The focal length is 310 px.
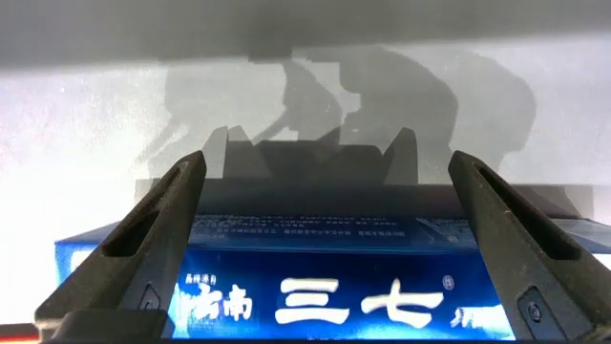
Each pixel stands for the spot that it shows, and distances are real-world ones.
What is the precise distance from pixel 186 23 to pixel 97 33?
0.153ft

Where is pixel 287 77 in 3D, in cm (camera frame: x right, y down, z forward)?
(-1.0, -5.0, 16.0)

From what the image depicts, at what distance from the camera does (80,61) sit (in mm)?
162

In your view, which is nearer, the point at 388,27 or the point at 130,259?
the point at 130,259

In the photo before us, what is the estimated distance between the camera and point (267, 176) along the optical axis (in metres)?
0.17

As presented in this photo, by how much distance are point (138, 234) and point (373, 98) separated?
0.395 feet

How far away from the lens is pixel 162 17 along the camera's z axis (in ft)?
0.52

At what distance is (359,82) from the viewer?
15.9 cm

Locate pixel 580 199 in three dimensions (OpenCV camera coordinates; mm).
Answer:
(137, 11, 160)

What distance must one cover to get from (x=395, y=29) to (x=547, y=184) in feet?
0.36

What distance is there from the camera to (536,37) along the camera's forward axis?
6.09 inches

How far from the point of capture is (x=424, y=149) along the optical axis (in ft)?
0.53

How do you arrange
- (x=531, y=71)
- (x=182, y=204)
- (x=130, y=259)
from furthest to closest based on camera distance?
(x=531, y=71) → (x=182, y=204) → (x=130, y=259)

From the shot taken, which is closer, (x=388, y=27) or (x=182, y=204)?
(x=182, y=204)

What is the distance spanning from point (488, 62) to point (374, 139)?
0.07m

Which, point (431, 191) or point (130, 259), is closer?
point (130, 259)

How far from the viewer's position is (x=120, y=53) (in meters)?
0.16

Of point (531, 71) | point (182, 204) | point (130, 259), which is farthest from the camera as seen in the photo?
point (531, 71)

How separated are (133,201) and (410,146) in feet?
0.48

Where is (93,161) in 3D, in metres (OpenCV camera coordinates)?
(-0.113, -0.008, 0.164)

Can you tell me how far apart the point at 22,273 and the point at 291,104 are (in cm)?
17.7

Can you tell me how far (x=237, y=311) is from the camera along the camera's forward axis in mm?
118

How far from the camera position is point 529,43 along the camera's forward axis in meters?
0.15
